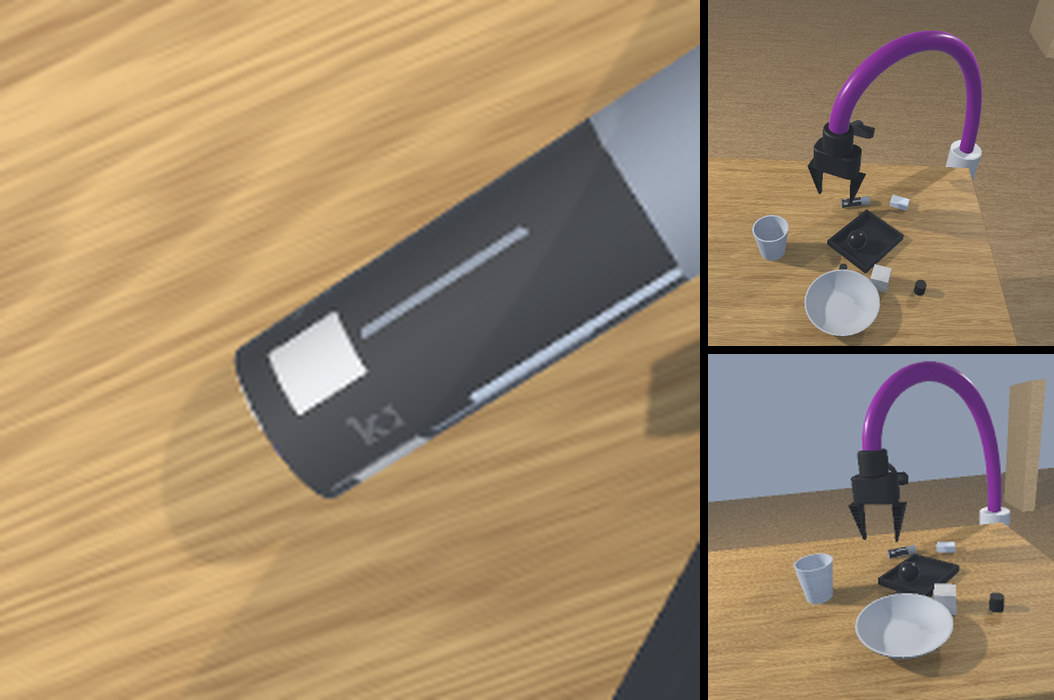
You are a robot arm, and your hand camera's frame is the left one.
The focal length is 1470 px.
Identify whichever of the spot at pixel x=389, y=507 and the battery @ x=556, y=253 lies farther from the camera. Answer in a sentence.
The more distant is the spot at pixel x=389, y=507.
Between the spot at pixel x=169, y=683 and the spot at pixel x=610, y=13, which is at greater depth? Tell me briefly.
The spot at pixel x=169, y=683, I'd say.
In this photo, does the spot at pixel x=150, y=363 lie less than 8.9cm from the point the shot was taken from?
No.
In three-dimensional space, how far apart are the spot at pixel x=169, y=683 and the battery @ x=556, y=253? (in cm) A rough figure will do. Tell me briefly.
approx 9cm
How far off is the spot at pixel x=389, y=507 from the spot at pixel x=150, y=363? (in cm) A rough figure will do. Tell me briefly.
Roughly 4cm in a straight line.
